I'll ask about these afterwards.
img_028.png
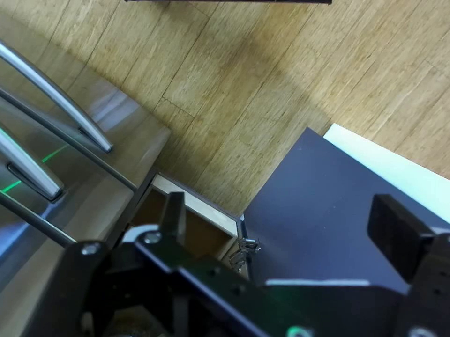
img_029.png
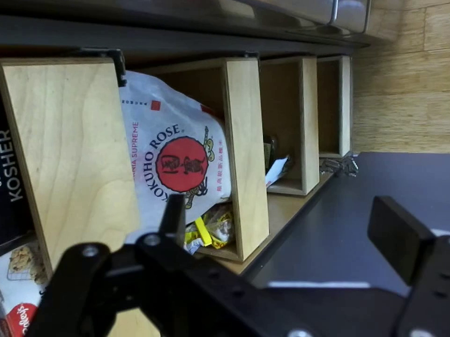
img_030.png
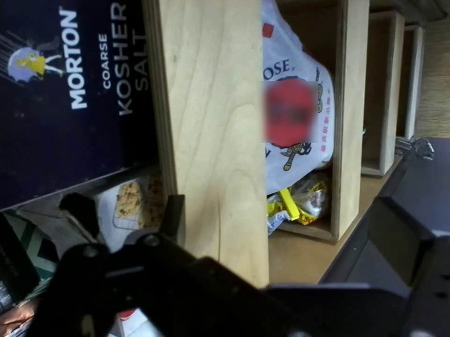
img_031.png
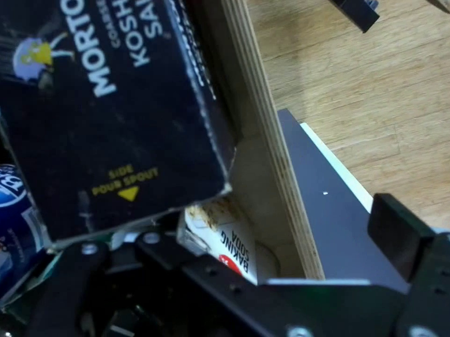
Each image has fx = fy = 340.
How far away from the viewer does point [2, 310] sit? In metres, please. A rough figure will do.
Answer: 0.2 metres
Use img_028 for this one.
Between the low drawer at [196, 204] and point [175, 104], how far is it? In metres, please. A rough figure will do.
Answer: 0.4 metres
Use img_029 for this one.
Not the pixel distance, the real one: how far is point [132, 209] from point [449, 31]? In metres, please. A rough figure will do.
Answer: 1.2 metres
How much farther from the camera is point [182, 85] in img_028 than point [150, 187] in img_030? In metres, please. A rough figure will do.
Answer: 1.0 metres
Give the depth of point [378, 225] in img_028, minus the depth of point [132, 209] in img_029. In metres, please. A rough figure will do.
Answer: -0.2 metres
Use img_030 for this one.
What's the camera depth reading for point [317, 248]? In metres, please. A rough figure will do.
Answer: 0.5 metres
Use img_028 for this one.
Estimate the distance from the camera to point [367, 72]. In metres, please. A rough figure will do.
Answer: 1.2 metres
